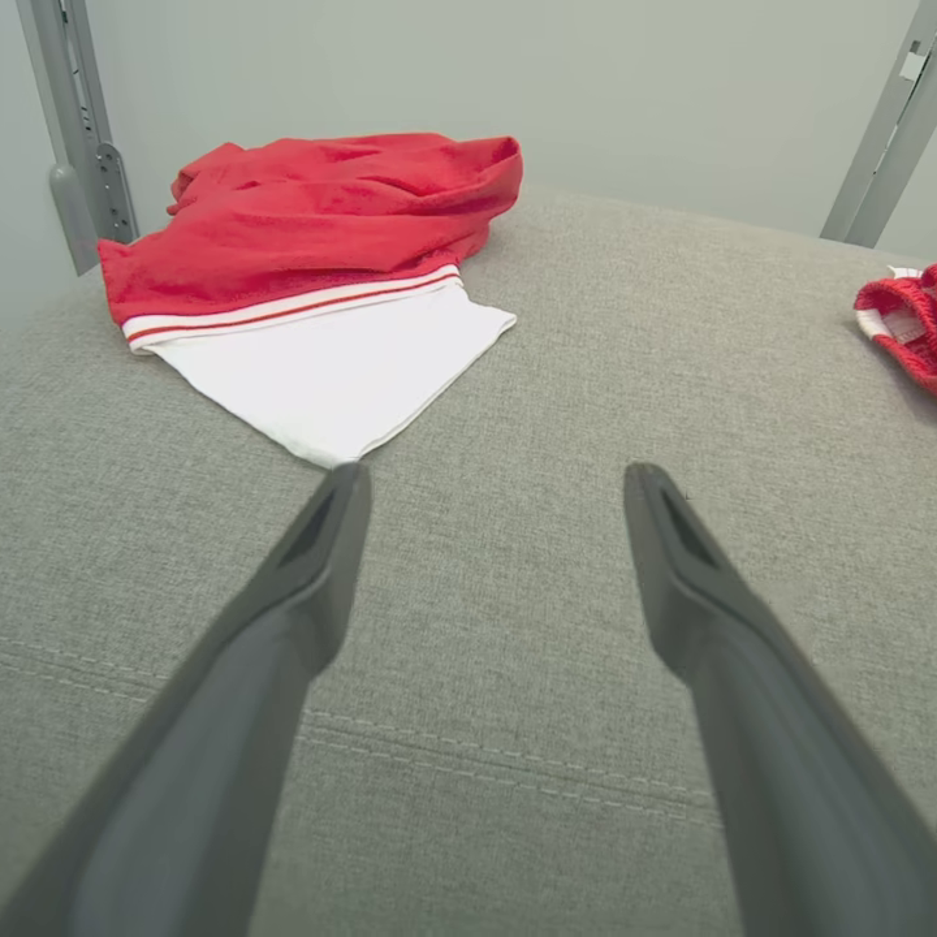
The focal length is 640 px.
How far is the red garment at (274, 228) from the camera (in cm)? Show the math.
Actual size ≈ 22.5 cm
Edges: (101, 261), (520, 183)
Apparent size = √((520 - 101)² + (261 - 183)²) = 426 px
Distance = focal length · actual size / apparent size = 640 · 22.5 / 426 = 33.8 cm
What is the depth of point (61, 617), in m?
0.209
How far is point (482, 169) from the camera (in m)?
0.365
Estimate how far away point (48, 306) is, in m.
0.336
